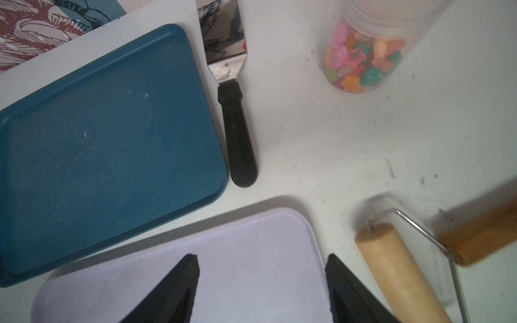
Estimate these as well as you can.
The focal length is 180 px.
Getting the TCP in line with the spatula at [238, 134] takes 2.8 centimeters left and 1.4 centimeters up.
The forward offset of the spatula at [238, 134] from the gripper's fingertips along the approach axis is 15.1 centimeters.
